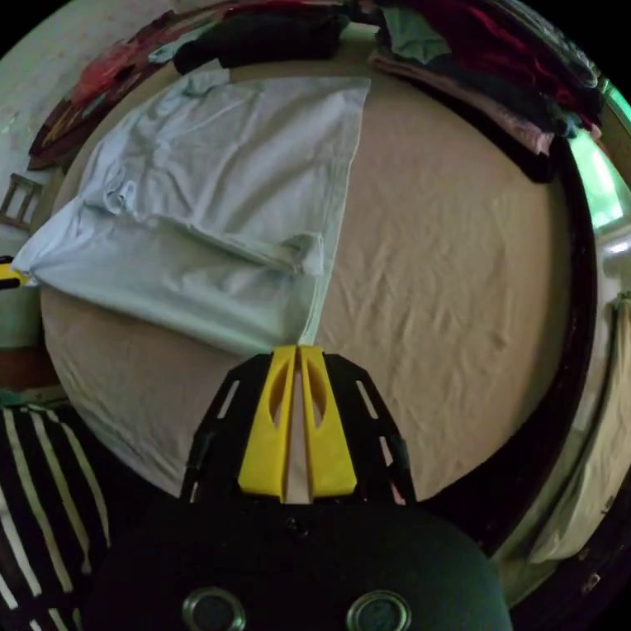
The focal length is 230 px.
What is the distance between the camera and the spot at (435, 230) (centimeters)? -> Approx. 21.4 centimeters.
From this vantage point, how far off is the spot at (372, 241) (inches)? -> Approx. 8.5 inches.
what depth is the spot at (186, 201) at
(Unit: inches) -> Approx. 9.5 inches.
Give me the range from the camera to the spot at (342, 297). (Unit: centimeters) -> Approx. 21.3 centimeters.
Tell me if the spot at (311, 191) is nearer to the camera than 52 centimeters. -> Yes.
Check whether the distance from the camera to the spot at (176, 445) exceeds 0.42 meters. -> No.
